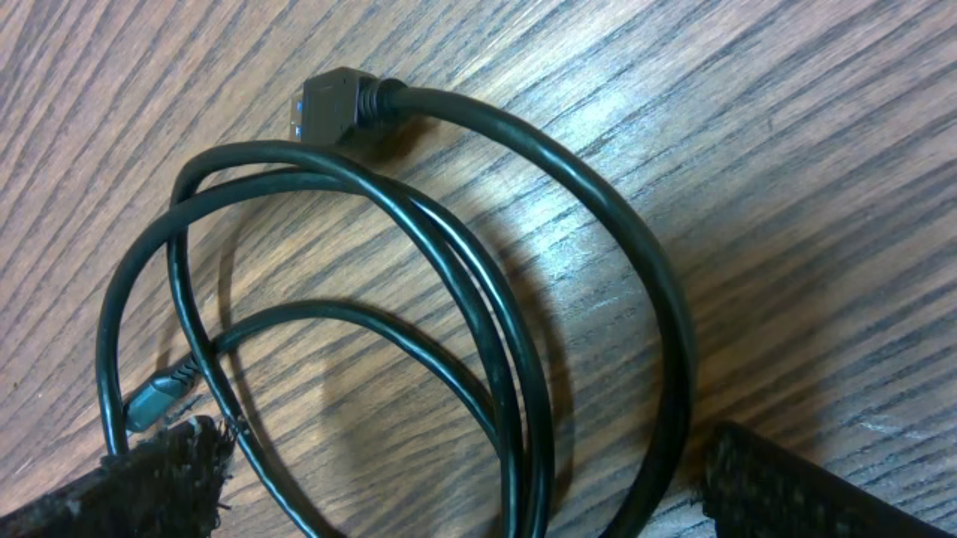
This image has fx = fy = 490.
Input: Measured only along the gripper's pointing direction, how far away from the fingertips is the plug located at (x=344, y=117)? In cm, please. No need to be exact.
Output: 4 centimeters.
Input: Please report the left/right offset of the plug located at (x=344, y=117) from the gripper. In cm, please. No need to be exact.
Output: 3 centimeters to the left.
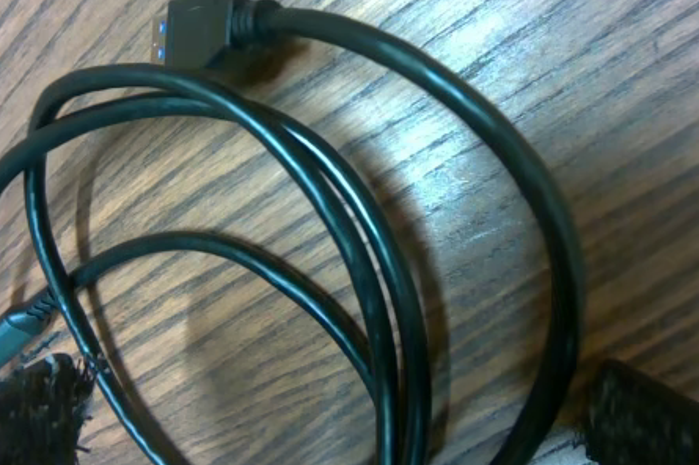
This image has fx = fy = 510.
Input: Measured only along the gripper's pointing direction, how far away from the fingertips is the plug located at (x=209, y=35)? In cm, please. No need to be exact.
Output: 4 centimeters.
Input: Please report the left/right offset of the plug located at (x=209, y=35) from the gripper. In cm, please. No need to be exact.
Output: 3 centimeters to the left.
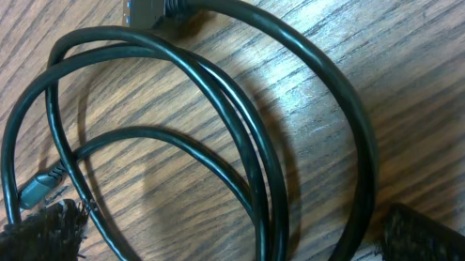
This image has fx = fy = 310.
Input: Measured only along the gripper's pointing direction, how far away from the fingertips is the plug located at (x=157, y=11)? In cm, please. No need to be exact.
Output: 4 centimeters.
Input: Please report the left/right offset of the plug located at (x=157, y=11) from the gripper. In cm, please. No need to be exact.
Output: 3 centimeters to the left.
